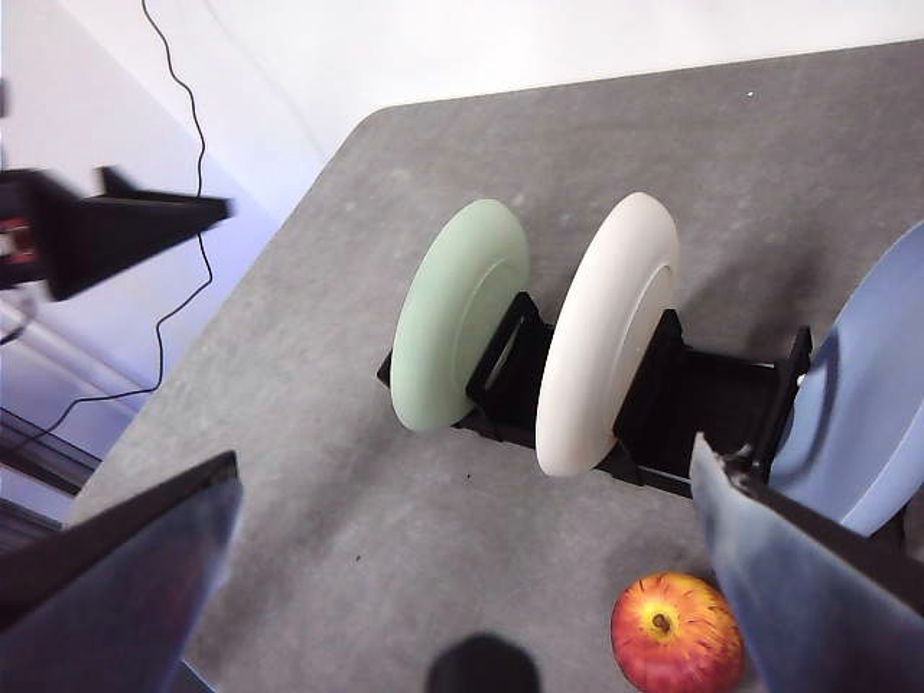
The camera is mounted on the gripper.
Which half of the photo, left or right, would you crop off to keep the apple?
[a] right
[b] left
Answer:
b
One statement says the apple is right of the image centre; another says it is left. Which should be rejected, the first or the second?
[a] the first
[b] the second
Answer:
b
